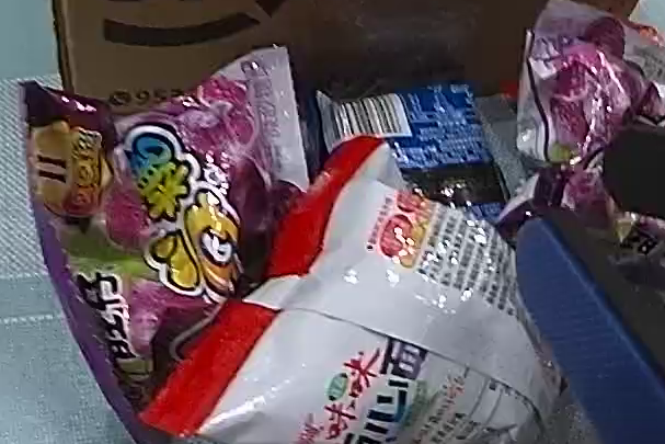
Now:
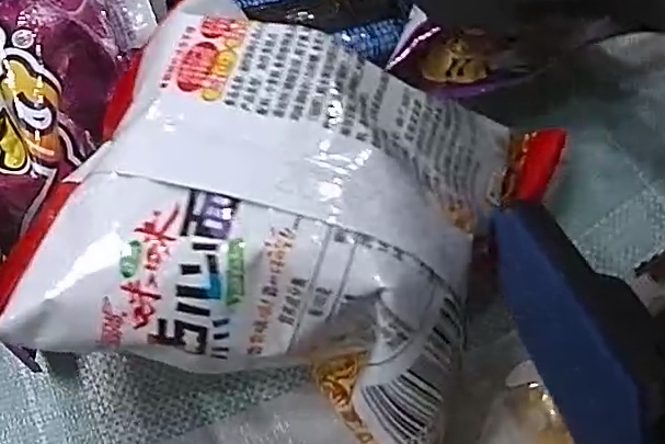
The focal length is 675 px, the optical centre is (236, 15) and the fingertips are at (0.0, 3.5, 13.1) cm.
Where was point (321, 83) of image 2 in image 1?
[487, 266]
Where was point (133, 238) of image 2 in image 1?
[341, 371]
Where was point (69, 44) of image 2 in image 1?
[247, 181]
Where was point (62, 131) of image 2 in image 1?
[234, 262]
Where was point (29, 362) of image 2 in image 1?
[144, 439]
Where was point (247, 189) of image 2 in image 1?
[433, 343]
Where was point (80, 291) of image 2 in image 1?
[288, 406]
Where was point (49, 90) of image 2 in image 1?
[230, 224]
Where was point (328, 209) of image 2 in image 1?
[487, 365]
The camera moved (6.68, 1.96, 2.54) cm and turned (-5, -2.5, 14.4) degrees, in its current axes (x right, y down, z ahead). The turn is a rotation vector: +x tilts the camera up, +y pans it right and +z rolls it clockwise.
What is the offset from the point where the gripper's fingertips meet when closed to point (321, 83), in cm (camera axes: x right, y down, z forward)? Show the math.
In image 1: (487, 266)
Lens distortion: too large to triangulate
Estimated depth ≈ 12.8 cm
Right of the camera = (x - centre x) * depth / focal length = (321 - 236) * 12.8 / 675 = 1.6 cm
Down from the camera = (y - centre y) * depth / focal length = (83 - 15) * 12.8 / 675 = 1.3 cm
From the fingertips = (right, down, depth) - fingertips = (1.6, 1.3, 12.8) - (0.0, 3.5, 13.1) = (1.6, -2.2, -0.3) cm
Between the fingers? no
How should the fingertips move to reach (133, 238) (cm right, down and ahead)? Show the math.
In image 1: (341, 371)
Lens distortion: too large to triangulate
Estimated depth ≈ 11.4 cm
Right of the camera ≈ -1.8 cm
Down from the camera ≈ 4.0 cm
From the fingertips = (right, down, depth) - fingertips = (-1.8, 4.0, 11.4) - (0.0, 3.5, 13.1) = (-1.8, 0.5, -1.7) cm
Between the fingers? yes
